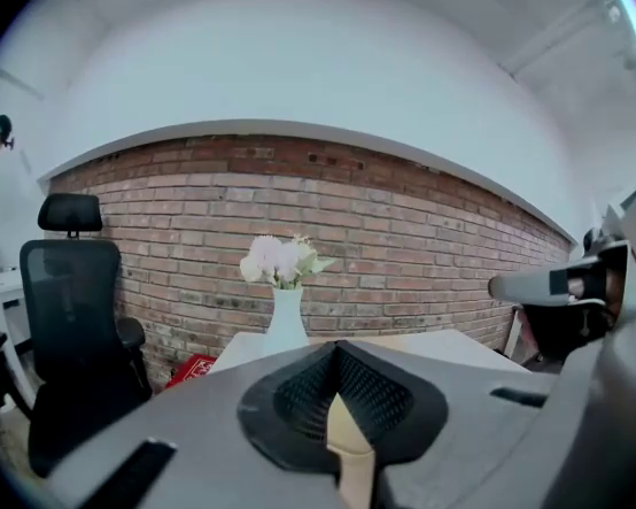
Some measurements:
distance camera the surface at (300, 213)
Answer in centimeters.
Answer: 66 cm.
Quick one: depth of the surface at (364, 315) (centimeters)?
Answer: 69 cm.
The surface at (366, 271) from the surface at (178, 287), distance (centimeters)?
Answer: 80 cm.
Which of the two, the surface at (366, 271) or the surface at (272, 256), is further from the camera?
Answer: The surface at (366, 271).
Distance to the surface at (268, 182) exceeds distance to the surface at (291, 247) by how much (centimeters)?
Answer: 35 cm.
distance from camera to the surface at (178, 287) (centimeters)?
Answer: 63 cm.
